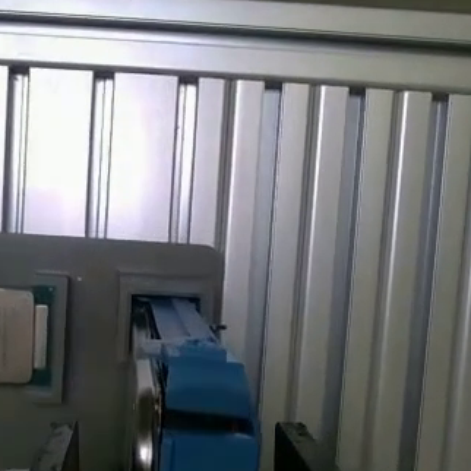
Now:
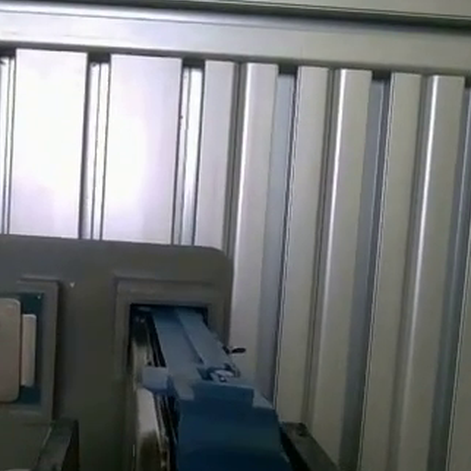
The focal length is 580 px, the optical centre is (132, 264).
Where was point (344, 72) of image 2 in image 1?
[323, 88]
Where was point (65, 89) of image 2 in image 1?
[72, 103]
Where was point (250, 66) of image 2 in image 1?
[239, 83]
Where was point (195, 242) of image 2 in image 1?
[190, 240]
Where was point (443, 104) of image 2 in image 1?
[413, 117]
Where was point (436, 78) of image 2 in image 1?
[407, 93]
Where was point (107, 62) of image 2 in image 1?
[111, 78]
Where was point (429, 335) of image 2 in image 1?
[400, 325]
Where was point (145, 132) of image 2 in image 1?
[145, 142]
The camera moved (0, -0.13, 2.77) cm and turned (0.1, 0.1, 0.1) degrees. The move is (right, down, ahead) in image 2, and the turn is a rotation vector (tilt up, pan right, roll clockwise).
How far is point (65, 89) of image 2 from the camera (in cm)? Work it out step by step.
Same point in image 1: (72, 103)
Lens distortion: small
Corrected for the turn = (72, 103) rotated by (-0.1, -0.1, -0.1) degrees = (71, 104)
Disparity in y = 104 − 89 = 15 px
Pixels from centre = 104 − 264 = -160 px
Depth = (focal length × move down − pixels from centre × move ahead) ÷ disparity = (580 × (-0.13) − (-160) × 2.77) ÷ 15 = (-75.4 − (-443.2)) ÷ 15 = 367.8 ÷ 15 = 24.5 cm
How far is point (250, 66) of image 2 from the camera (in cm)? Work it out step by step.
Same point in image 1: (239, 83)
Lens distortion: small
Corrected for the turn = (239, 83) rotated by (-0.1, -0.1, -0.1) degrees = (238, 84)
Disparity in y = 84 − 66 = 18 px
Pixels from centre = 84 − 264 = -180 px
Depth = (focal length × move down − pixels from centre × move ahead) ÷ disparity = (580 × (-0.13) − (-180) × 2.77) ÷ 18 = (-75.4 − (-498.6)) ÷ 18 = 423.2 ÷ 18 = 23.5 cm
